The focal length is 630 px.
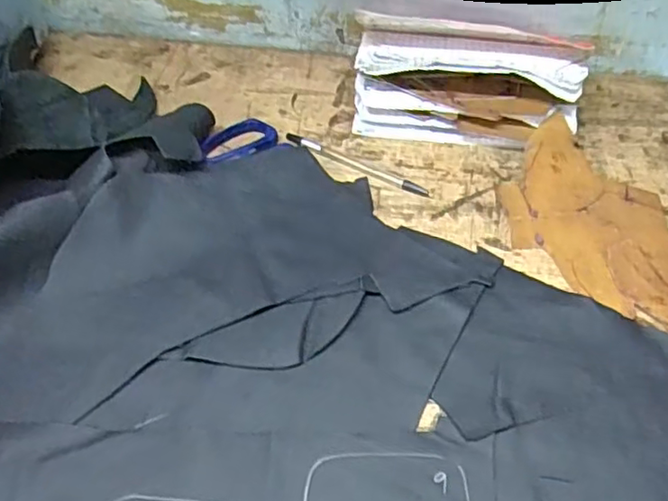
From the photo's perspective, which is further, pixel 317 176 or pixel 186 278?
pixel 317 176

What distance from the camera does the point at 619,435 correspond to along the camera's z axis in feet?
1.193

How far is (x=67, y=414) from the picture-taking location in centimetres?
38.7

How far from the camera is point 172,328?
1.369 ft

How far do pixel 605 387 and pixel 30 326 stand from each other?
14.37 inches

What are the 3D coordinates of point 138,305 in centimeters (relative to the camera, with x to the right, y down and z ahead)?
(-12.6, 3.6, 42.2)

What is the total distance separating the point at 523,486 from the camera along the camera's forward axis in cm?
34.8

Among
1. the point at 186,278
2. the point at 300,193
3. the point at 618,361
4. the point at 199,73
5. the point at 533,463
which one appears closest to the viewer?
the point at 533,463

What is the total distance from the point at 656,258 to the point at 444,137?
206 mm

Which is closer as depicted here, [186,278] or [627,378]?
[627,378]

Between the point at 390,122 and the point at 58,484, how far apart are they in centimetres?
36.6

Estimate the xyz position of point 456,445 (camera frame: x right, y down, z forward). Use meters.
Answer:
(0.073, 0.116, 0.365)

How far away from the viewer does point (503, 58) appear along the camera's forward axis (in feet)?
1.649

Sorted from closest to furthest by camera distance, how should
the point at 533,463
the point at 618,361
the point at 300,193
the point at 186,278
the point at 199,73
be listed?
the point at 533,463 < the point at 618,361 < the point at 186,278 < the point at 300,193 < the point at 199,73

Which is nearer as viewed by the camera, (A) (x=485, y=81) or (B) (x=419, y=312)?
(B) (x=419, y=312)

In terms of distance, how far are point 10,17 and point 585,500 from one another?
1.894ft

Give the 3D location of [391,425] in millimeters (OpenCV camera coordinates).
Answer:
(35, 106, 376)

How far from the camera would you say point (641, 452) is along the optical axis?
0.357 meters

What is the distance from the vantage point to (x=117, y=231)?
0.449m

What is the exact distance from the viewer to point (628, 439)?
1.187 feet

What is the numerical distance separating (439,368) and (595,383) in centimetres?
10.0

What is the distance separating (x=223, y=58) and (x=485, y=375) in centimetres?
42.1

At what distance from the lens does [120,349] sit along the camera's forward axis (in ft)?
1.346
